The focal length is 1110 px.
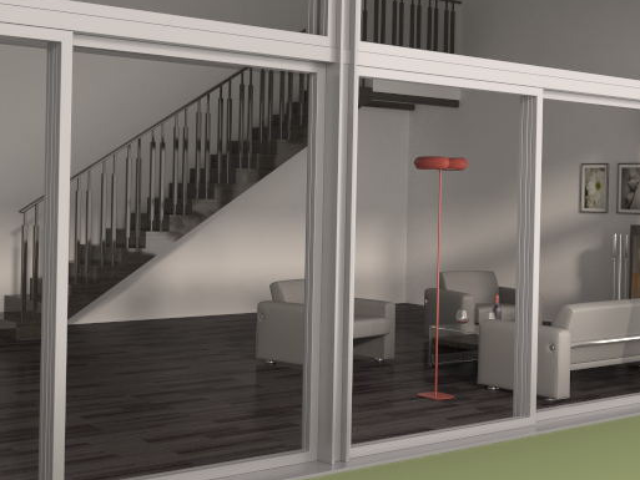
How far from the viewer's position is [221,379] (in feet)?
29.4

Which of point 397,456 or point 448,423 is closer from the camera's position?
point 397,456

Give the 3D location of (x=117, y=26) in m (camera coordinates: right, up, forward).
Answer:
(-0.95, 1.00, 5.26)

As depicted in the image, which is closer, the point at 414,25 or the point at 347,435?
the point at 347,435

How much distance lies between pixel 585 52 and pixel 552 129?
40.0 inches

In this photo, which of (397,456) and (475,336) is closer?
(397,456)

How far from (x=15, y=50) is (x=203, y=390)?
527 cm

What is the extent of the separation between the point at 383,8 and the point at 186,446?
8.34 m

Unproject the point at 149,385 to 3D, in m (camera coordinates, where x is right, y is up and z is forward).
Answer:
(-1.30, -1.11, 8.64)

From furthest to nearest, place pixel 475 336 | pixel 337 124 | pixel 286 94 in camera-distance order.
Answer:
pixel 286 94
pixel 475 336
pixel 337 124

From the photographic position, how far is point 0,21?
493cm

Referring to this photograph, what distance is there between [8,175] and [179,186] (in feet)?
6.32

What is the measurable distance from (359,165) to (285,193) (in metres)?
1.28

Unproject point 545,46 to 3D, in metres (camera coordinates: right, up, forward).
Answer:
(2.77, 2.37, 13.32)

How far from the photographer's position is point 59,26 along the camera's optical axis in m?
5.08

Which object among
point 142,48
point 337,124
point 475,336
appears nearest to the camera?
point 142,48

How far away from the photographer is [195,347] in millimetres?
10785

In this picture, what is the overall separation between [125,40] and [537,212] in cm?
301

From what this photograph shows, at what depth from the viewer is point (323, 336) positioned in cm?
614

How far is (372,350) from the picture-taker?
1000cm

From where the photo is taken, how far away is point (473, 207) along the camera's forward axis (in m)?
14.4

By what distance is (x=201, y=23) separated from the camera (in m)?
5.52

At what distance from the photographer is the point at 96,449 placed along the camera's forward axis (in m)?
6.53
